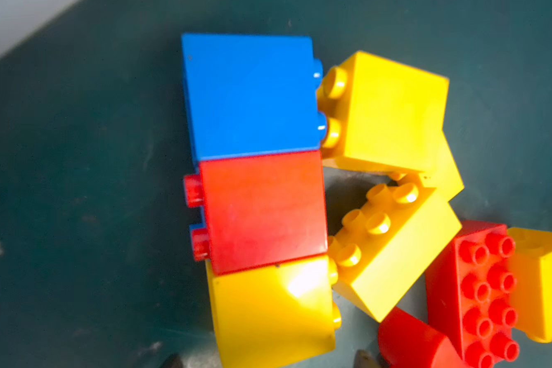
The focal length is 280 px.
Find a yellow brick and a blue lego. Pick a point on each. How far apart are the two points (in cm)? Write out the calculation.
Yellow brick: pixel (276, 318), depth: about 8.9 cm
Blue lego: pixel (251, 77), depth: about 8.1 cm
Difference in the image plane: about 6.9 cm
Depth difference = 8.9 - 8.1 = 0.8 cm
Distance = sqrt(difference in the image plane^2 + depth difference^2) = sqrt(6.9^2 + 0.8^2) = 6.9 cm
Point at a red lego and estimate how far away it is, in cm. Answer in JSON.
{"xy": [471, 281], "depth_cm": 12.6}
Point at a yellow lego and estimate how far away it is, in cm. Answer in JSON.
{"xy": [551, 259], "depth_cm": 12.7}
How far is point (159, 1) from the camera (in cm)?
10.0
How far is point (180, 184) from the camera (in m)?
0.108
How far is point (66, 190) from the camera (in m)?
0.098
